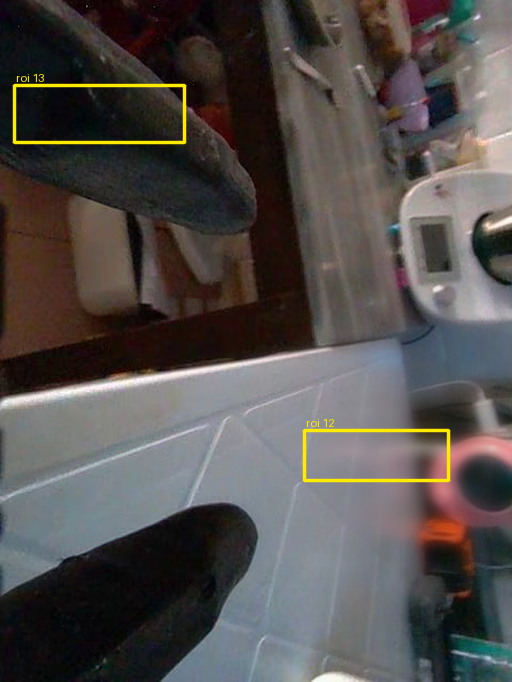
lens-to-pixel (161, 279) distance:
35.2 inches
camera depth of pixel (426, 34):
37.0 inches
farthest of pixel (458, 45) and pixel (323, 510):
pixel (458, 45)
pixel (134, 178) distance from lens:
2.8 inches
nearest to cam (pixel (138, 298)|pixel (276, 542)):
pixel (276, 542)
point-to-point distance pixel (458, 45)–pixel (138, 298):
34.5 inches
